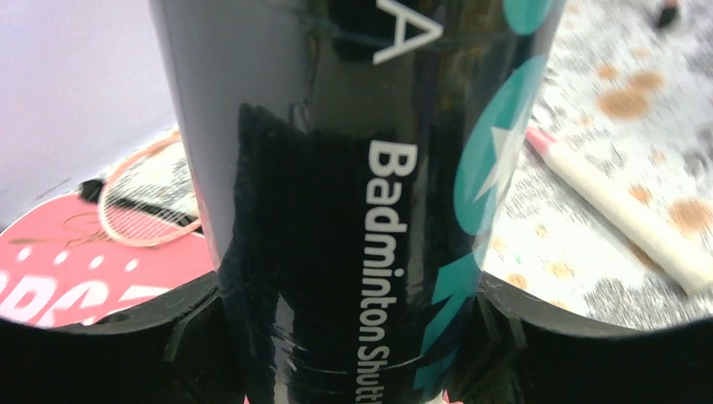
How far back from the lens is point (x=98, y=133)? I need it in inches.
23.4 in, roughly.
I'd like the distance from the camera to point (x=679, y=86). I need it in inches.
Maybe 14.6 in.
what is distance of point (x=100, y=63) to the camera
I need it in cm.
Around 53.8 cm.
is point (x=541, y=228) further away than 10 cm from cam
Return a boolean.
True
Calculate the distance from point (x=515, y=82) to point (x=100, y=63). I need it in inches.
Roughly 26.2 in.
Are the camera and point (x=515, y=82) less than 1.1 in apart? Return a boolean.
False
